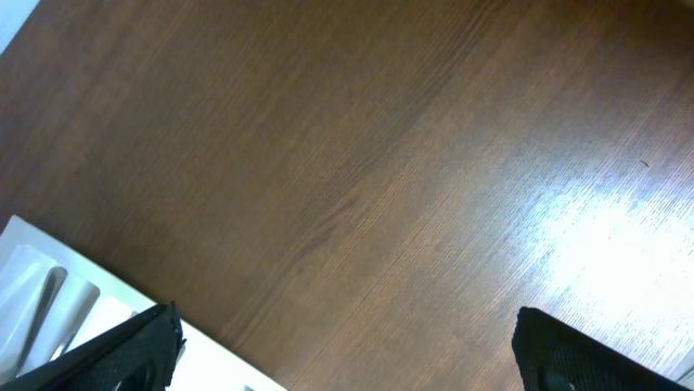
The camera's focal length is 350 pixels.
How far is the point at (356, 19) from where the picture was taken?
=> ~37.9 cm
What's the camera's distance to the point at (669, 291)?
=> ~37.0 cm
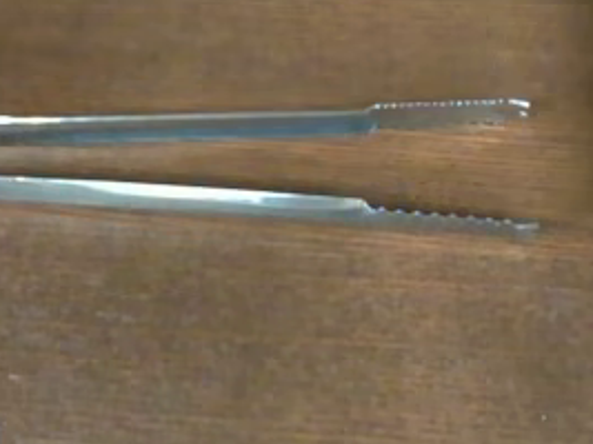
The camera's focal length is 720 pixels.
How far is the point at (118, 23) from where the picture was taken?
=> ~26.6 cm
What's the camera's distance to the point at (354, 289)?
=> ~20.8 cm
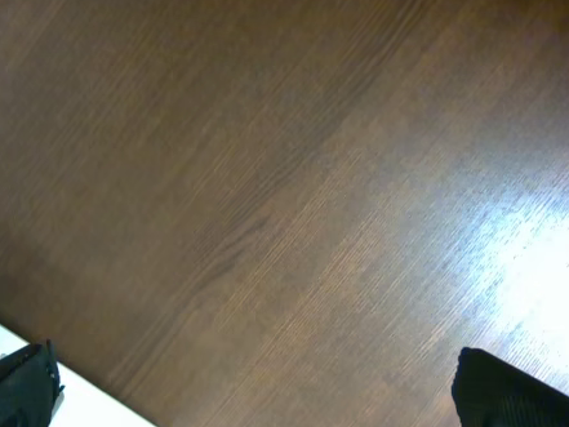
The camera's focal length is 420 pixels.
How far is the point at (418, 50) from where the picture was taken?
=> ~38.4 cm
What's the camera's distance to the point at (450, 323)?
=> ~38.9 cm
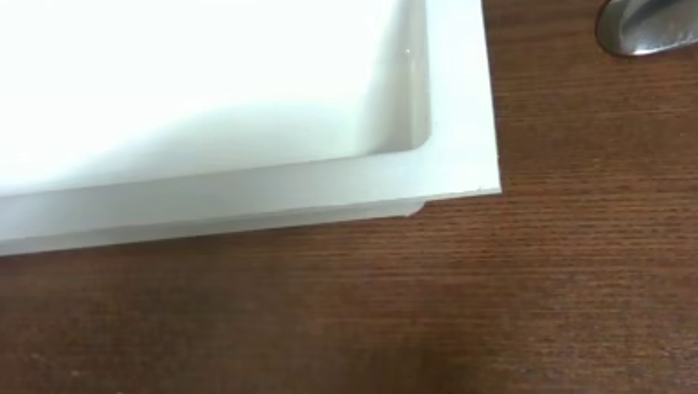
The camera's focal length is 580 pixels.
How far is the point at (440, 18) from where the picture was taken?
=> ~17.8 cm
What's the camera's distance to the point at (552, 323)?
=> ~17.1 cm
